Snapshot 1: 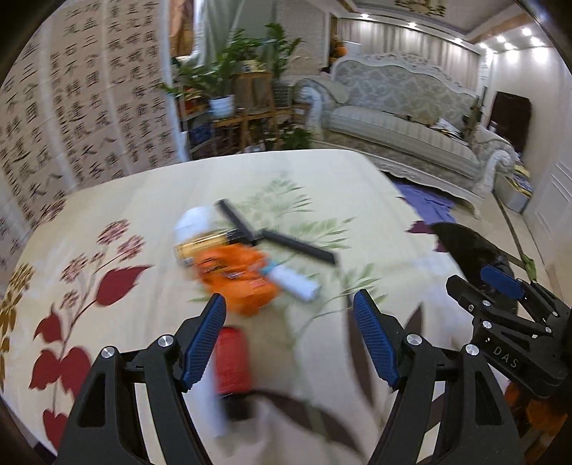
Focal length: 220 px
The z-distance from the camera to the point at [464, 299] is 11.9 cm.
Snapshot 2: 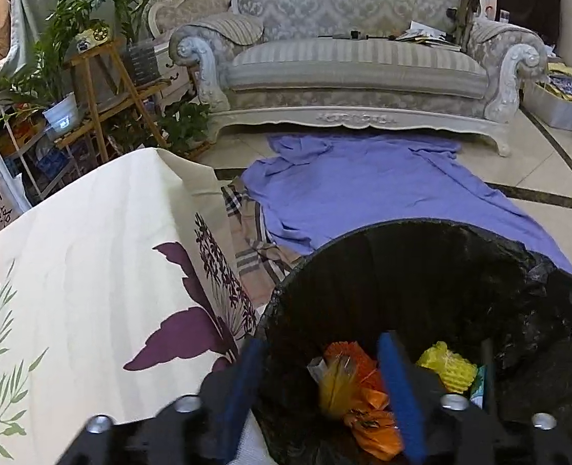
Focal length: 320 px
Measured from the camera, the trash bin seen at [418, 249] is 27.2 cm away.
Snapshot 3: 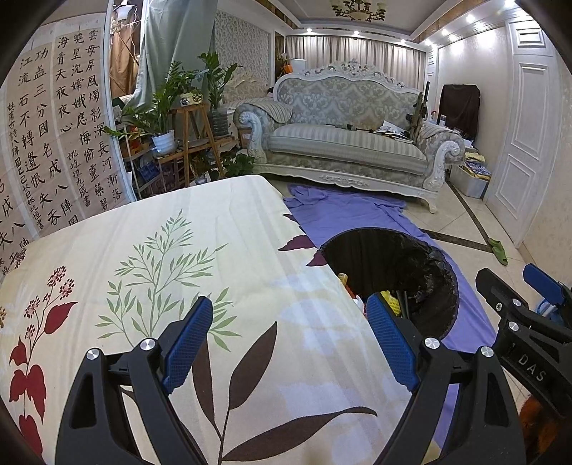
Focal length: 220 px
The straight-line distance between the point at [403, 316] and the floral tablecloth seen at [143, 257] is 47.5 cm.
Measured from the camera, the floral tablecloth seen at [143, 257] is 26.6 cm away.
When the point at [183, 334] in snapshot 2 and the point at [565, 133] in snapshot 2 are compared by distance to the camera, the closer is the point at [183, 334] in snapshot 2.
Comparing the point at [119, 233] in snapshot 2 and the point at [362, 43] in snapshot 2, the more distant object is the point at [362, 43] in snapshot 2.
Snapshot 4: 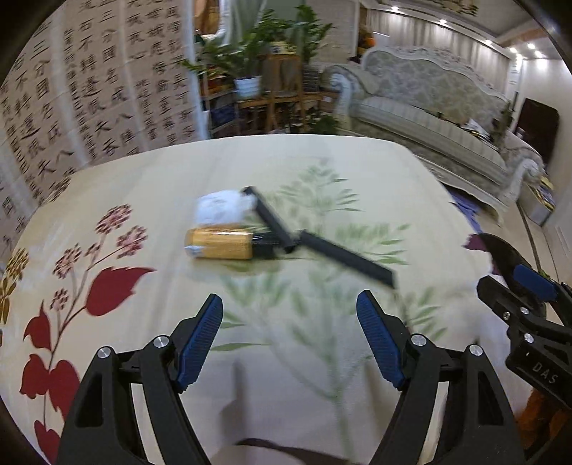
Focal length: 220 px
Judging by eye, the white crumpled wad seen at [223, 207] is 16.8 cm from the camera.
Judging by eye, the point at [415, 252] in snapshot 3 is 40.1 cm from the camera.
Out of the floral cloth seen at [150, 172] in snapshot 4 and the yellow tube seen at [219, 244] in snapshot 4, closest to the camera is the yellow tube.
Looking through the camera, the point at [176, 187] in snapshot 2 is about 25.5 cm away.
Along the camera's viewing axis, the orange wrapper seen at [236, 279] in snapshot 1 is 15.4 cm out.
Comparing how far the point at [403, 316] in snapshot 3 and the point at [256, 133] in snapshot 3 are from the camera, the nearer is the point at [403, 316] in snapshot 3.
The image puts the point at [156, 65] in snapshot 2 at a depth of 116.4 cm.
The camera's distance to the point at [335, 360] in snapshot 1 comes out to 15.0 cm.
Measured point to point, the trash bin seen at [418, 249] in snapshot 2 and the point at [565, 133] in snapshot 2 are 247.5 cm apart.
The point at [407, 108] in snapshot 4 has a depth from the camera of 119.8 cm.
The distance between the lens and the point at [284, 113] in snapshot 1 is 127.8 cm.
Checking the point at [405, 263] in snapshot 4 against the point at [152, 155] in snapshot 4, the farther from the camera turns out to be the point at [152, 155] in snapshot 4.
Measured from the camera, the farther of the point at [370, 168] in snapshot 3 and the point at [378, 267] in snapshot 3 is the point at [370, 168] in snapshot 3.
